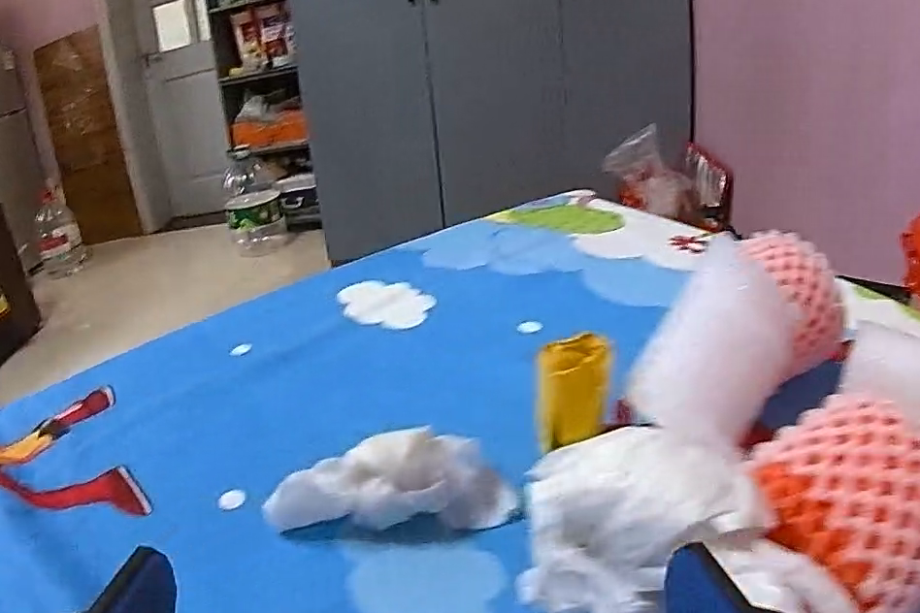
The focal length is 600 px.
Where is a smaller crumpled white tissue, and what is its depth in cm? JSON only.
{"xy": [394, 490], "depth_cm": 22.9}
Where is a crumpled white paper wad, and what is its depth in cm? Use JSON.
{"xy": [617, 524], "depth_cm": 17.4}
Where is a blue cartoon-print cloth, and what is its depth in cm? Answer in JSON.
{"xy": [249, 427], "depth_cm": 31.8}
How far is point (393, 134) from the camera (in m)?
1.730
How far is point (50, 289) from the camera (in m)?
2.482
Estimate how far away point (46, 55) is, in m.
2.408
